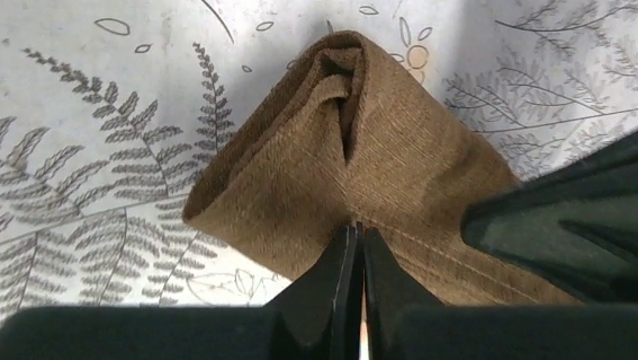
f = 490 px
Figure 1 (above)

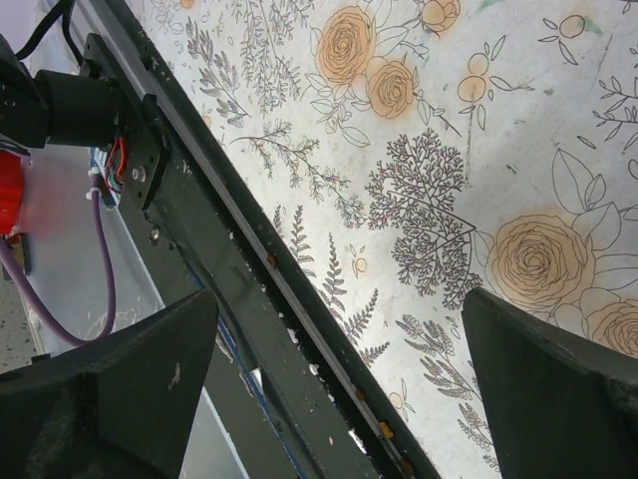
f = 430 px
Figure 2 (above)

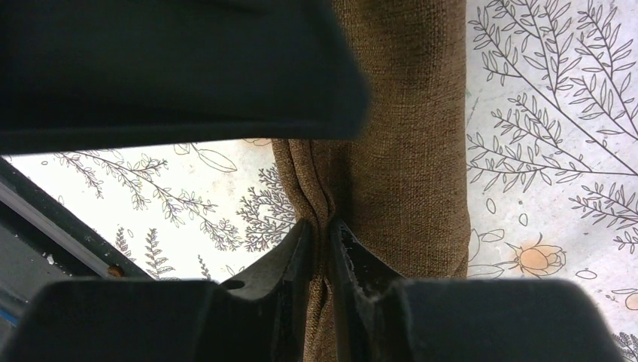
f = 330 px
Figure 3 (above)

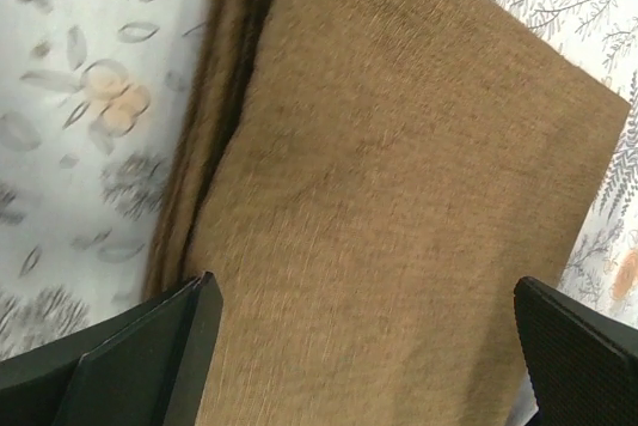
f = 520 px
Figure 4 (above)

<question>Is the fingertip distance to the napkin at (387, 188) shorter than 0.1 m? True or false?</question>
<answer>True.</answer>
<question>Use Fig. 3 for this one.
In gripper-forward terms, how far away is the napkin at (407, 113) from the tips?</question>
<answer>Approx. 0.012 m.</answer>
